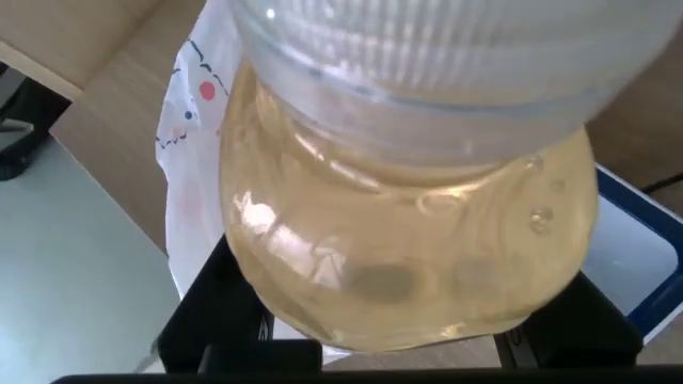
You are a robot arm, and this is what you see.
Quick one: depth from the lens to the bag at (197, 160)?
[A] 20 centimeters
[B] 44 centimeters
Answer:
[A]
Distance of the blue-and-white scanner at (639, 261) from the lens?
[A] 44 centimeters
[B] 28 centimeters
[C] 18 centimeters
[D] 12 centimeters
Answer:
[C]
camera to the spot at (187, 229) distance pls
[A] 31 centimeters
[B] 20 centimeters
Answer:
[B]
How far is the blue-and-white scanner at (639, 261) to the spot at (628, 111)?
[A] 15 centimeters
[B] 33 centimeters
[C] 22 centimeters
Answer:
[A]
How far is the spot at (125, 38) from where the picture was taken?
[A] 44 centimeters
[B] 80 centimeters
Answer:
[A]
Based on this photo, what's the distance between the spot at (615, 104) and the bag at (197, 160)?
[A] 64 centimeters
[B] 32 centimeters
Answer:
[B]
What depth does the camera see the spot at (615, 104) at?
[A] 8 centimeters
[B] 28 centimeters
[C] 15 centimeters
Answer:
[B]
